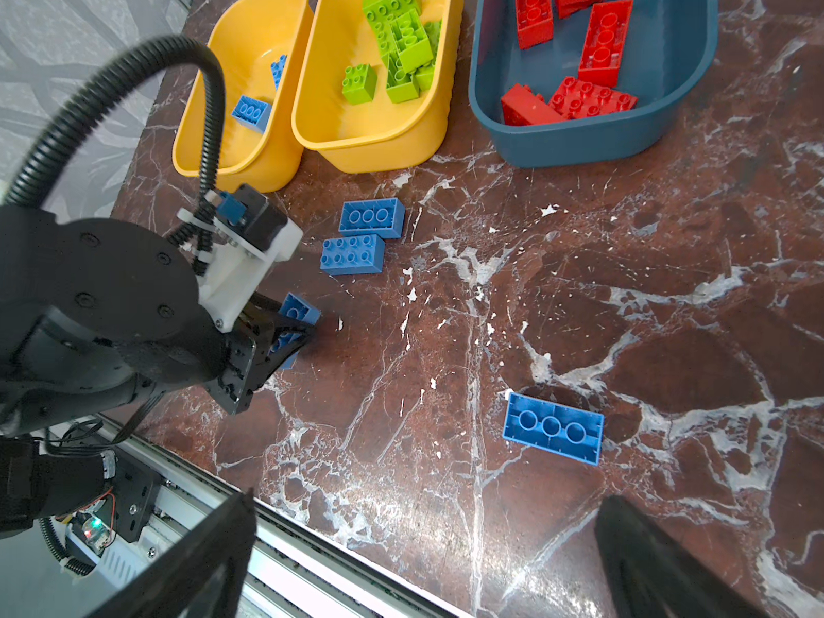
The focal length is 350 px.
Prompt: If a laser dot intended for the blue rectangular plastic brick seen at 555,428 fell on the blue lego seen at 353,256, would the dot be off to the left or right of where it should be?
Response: left

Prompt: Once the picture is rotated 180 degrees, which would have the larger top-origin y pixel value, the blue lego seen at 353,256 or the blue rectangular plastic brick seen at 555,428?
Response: the blue lego

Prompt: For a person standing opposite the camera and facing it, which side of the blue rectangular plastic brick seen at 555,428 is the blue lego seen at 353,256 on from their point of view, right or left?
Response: right

